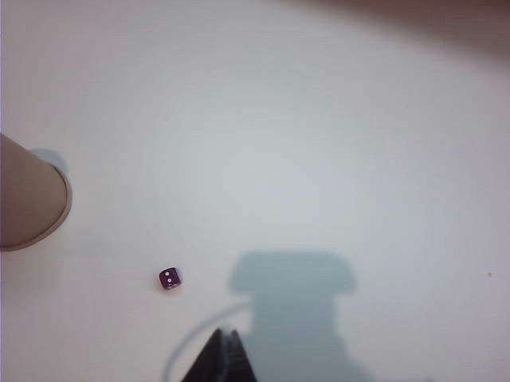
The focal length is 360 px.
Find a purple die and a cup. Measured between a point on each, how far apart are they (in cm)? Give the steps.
Purple die: at (169, 279), depth ~ 25.5 cm
Cup: at (30, 203), depth ~ 24.5 cm
Offset in the image plane ~ 10.6 cm
Depth offset = 25.5 - 24.5 = 1.0 cm
Straight-line distance = sqrt(offset in the image plane**2 + depth offset**2) = sqrt(10.6**2 + 1.0**2) = 10.6 cm
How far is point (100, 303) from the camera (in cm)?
25.8
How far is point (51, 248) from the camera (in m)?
0.273
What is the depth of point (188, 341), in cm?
25.0
